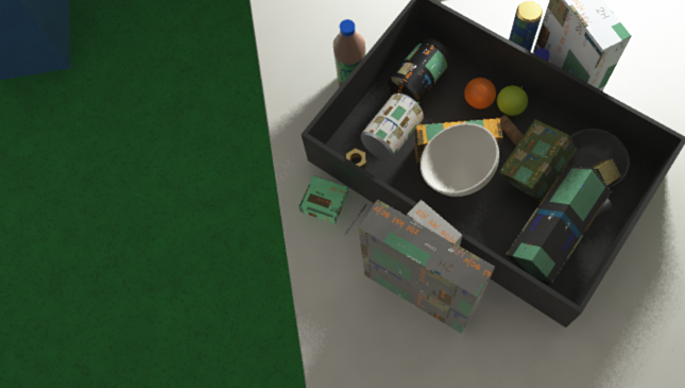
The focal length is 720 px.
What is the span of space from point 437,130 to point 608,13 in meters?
0.377

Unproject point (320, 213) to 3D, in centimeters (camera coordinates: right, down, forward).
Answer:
(-4.3, 3.7, 140.6)

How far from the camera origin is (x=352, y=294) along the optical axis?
4.494 ft

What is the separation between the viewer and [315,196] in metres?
1.420

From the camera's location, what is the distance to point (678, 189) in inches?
55.34

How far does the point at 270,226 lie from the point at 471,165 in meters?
1.192

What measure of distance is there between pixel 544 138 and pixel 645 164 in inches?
9.36

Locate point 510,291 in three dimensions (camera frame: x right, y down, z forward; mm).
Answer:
(317, 184, 1350)

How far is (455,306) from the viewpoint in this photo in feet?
3.910

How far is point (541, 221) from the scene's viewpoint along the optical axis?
1295mm

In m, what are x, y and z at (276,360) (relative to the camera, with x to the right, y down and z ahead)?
(-0.206, 0.522, 2.258)

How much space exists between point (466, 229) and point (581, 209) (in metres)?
0.223

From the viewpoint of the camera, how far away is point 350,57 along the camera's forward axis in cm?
140.3

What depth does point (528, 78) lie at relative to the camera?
4.819 ft

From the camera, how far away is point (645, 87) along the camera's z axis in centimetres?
149.5

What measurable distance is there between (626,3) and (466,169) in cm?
58.6

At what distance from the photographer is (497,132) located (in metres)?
1.374
